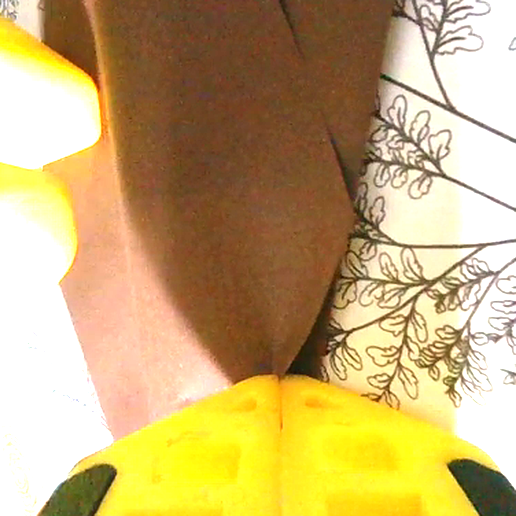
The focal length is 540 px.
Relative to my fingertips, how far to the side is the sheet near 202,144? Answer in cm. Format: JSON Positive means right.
{"right_cm": -1.3}
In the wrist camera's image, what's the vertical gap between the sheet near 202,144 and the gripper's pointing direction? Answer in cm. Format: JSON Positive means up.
{"up_cm": 4.1}
